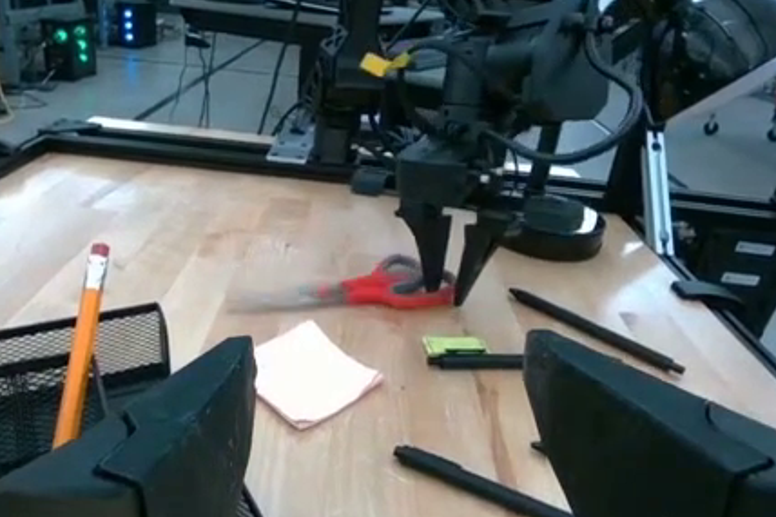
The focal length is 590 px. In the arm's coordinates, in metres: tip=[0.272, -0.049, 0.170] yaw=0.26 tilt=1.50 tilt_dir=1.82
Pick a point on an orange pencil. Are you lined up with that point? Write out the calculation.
Orange pencil: pixel (78, 343)
Spot straight below the gripper: below the image
Gap right in the image ≈ -0.100 m
Gap up in the image ≈ 0.098 m
Image right, in the arm's axes = (cos(yaw), sin(yaw)) = (cos(0.26), sin(0.26)) = (0.966, 0.257)
Image up, in the arm's axes = (-sin(yaw), cos(yaw)) = (-0.257, 0.966)
Move = gap right × image right + gap up × image up = -0.100 × (0.966, 0.257) + 0.098 × (-0.257, 0.966) = (-0.122, 0.069) m
New position = tip + move = (0.272, -0.049) + (-0.122, 0.069) = (0.150, 0.020) m
Distance to move = √((-0.122)² + 0.069²) = 0.140 m
Lined up (within 0.02 m)? 0.140 ≥ 0.02, so no
